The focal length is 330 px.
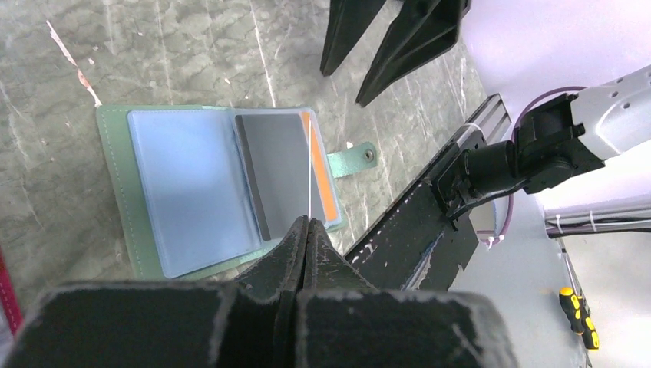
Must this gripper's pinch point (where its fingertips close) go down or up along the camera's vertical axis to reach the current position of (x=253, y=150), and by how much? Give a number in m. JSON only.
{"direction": "up", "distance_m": 0.041}

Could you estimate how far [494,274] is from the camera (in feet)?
1.500

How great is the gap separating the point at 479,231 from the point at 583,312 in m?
0.413

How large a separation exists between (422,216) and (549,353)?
394 millimetres

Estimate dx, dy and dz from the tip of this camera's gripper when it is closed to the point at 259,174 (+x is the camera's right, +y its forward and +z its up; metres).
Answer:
(-0.037, 0.070, 0.025)

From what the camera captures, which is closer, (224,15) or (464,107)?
(224,15)

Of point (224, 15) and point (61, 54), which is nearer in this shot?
point (61, 54)

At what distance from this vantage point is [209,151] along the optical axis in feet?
0.664

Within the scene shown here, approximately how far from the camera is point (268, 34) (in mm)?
273

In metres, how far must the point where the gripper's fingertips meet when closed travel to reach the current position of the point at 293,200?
0.084

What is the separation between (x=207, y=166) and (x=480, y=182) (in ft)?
1.155

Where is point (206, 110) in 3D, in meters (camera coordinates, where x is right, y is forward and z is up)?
(-0.073, 0.204, 0.047)

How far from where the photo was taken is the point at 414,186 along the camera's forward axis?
0.377m

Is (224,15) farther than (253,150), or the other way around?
(224,15)

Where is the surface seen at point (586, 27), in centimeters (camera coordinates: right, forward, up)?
(42.5, 53.3, 25.9)

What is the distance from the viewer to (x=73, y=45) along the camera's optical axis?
0.176 m

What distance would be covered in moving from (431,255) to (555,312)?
425mm

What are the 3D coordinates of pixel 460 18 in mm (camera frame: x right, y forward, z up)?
(86, 208, 107)

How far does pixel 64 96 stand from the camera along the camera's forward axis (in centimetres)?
16.8

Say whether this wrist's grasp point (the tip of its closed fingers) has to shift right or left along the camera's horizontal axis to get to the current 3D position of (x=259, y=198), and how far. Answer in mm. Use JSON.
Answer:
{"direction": "left", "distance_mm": 36}

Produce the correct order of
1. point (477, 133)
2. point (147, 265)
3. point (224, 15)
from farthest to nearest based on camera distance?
point (477, 133)
point (224, 15)
point (147, 265)

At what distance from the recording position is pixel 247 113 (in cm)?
22.1

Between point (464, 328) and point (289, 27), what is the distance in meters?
0.306

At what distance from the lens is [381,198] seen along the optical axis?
0.327 m

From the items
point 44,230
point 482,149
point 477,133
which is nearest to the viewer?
point 44,230

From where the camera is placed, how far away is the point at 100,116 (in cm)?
17.7

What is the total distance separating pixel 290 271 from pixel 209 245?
121 mm
